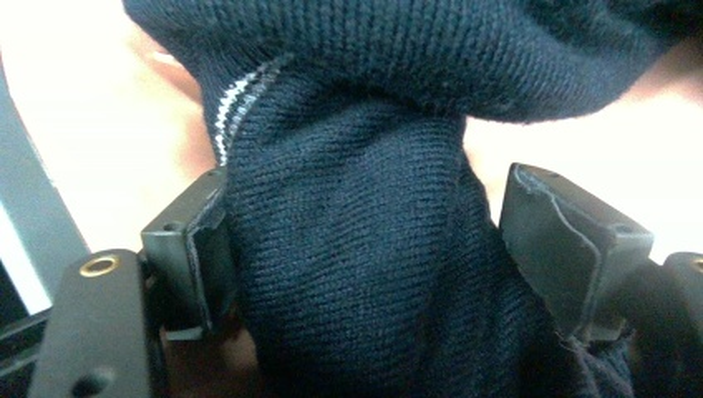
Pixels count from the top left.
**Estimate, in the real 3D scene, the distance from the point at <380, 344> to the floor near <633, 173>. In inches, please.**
Floor not visible

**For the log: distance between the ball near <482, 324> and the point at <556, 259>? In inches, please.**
No ball visible

